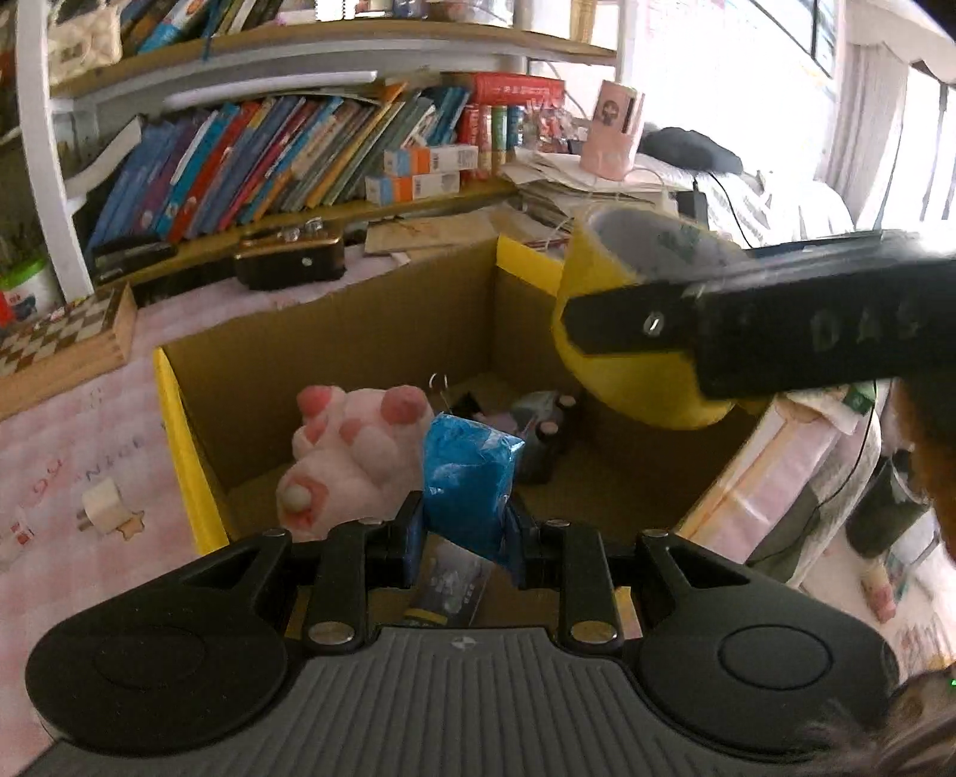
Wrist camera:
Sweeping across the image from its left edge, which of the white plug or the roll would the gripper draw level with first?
The white plug.
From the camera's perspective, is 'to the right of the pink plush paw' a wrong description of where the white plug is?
Yes.
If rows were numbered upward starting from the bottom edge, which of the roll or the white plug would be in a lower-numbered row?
The white plug.
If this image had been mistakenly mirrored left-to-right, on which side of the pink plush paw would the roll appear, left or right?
Left.
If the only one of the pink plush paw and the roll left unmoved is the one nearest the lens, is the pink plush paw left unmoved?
No.
